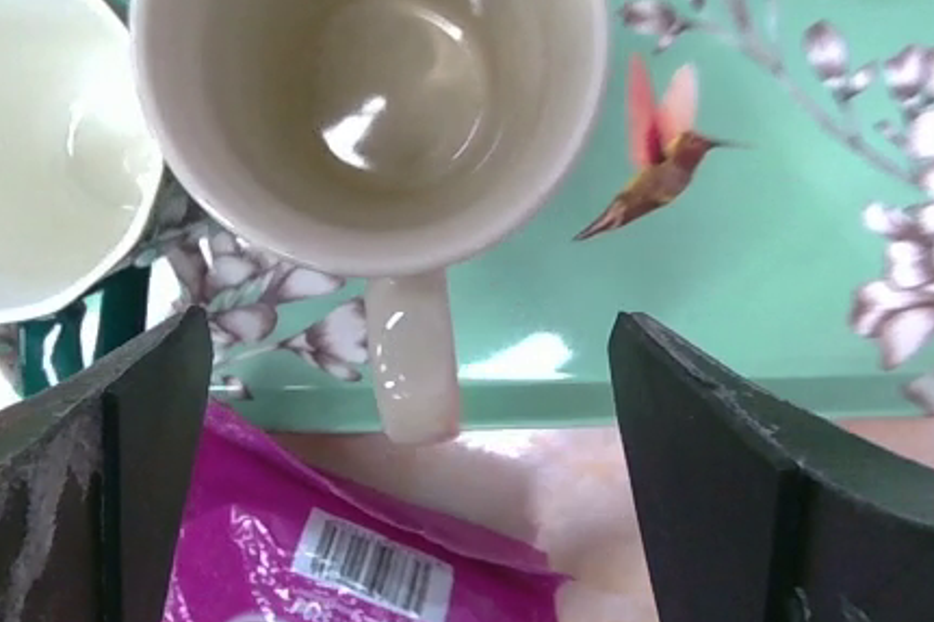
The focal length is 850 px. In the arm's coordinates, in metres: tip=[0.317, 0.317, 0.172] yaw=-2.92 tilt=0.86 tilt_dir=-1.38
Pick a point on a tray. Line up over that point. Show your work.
Tray: at (902, 250)
Spot straight below the gripper: (408, 309)
Error right in the picture ≈ 0.183 m
Error up in the picture ≈ 0.007 m
Picture right, in the arm's axes = (cos(yaw), sin(yaw)) = (cos(-2.92), sin(-2.92)) = (-0.976, -0.220)
Picture up, in the arm's axes = (-sin(yaw), cos(yaw)) = (0.220, -0.976)
Move = error right * picture right + error up * picture up = 0.183 * (-0.976, -0.220) + 0.007 * (0.220, -0.976) = (-0.177, -0.047) m
Goal = tip + move = (0.317, 0.317) + (-0.177, -0.047) = (0.140, 0.270) m
Length of the move = sqrt((-0.177)^2 + (-0.047)^2) = 0.183 m
Lined up before moving (within 0.02 m)? 0.183 >= 0.02, so no
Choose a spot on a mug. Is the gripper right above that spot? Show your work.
Mug: at (369, 1)
Spot straight below the gripper: (408, 309)
Error right in the picture ≈ -0.011 m
Error up in the picture ≈ 0.090 m
Picture right, in the arm's axes = (cos(yaw), sin(yaw)) = (cos(-2.92), sin(-2.92)) = (-0.976, -0.220)
Picture up, in the arm's axes = (-sin(yaw), cos(yaw)) = (0.220, -0.976)
Move = error right * picture right + error up * picture up = -0.011 * (-0.976, -0.220) + 0.090 * (0.220, -0.976) = (0.031, -0.085) m
Goal = tip + move = (0.317, 0.317) + (0.031, -0.085) = (0.348, 0.232) m
Length of the move = sqrt(0.031^2 + (-0.085)^2) = 0.090 m
Lined up (within 0.02 m)? 0.090 >= 0.02, so no
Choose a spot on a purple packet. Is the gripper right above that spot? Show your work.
Purple packet: at (330, 603)
Spot straight below the gripper: (408, 309)
Error right in the picture ≈ -0.020 m
Error up in the picture ≈ -0.094 m
Picture right, in the arm's axes = (cos(yaw), sin(yaw)) = (cos(-2.92), sin(-2.92)) = (-0.976, -0.220)
Picture up, in the arm's axes = (-sin(yaw), cos(yaw)) = (0.220, -0.976)
Move = error right * picture right + error up * picture up = -0.020 * (-0.976, -0.220) + (-0.094) * (0.220, -0.976) = (-0.001, 0.096) m
Goal = tip + move = (0.317, 0.317) + (-0.001, 0.096) = (0.316, 0.413) m
Length of the move = sqrt((-0.001)^2 + 0.096^2) = 0.096 m
Lined up (within 0.02 m)? 0.096 >= 0.02, so no
